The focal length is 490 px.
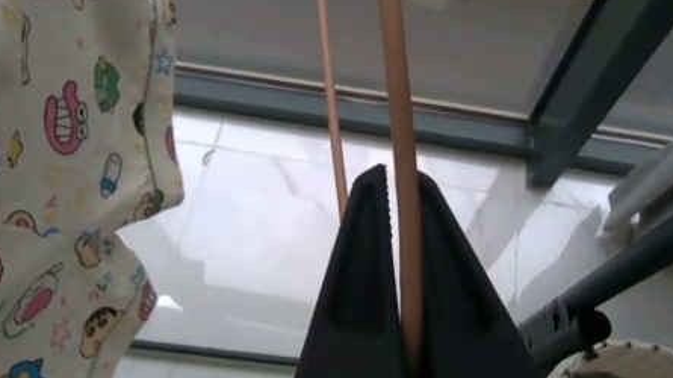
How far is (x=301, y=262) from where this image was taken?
1.172 metres

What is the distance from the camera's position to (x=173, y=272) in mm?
1136

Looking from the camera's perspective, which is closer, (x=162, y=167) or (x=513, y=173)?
(x=162, y=167)

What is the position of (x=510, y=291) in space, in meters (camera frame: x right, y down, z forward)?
(0.418, 0.244, 1.153)

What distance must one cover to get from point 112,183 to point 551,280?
3.454 feet

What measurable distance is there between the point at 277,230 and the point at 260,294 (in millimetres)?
167

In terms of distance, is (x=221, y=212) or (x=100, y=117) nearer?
(x=100, y=117)

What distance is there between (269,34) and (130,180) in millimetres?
891

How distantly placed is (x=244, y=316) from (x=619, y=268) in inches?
35.85

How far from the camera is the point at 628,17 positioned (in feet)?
2.762

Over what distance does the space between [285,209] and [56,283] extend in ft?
2.809

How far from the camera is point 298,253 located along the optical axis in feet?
3.885

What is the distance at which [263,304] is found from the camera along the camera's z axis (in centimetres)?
111.3

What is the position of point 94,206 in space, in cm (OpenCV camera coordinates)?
(-21.3, 1.5, 43.3)

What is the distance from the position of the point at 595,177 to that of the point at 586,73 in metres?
0.417

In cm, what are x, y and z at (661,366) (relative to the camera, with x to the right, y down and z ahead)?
(45.6, 24.9, 66.0)

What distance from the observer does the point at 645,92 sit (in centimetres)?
120.7

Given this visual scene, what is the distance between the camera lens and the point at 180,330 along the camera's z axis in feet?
3.507

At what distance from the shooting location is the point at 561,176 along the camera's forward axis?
4.366ft

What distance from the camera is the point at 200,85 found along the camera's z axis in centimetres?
140.4
